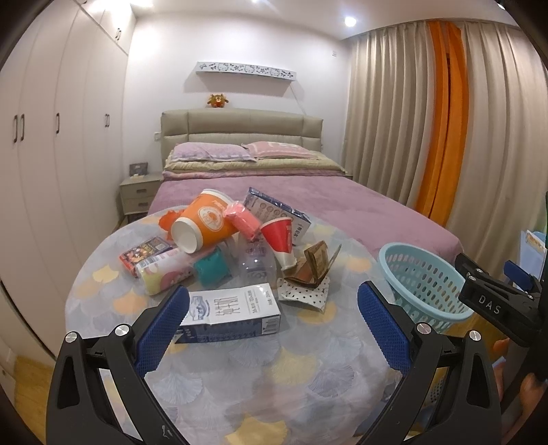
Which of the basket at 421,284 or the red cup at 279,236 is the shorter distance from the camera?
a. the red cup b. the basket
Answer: a
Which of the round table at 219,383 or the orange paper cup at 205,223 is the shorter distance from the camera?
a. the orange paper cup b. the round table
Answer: b
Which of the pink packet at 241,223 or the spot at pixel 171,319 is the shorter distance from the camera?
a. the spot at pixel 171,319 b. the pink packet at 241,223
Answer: a
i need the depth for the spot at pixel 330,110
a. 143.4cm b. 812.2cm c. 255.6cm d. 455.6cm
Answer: c
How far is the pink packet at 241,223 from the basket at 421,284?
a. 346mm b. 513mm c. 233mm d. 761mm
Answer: b
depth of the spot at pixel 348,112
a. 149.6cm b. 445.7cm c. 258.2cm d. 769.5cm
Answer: c
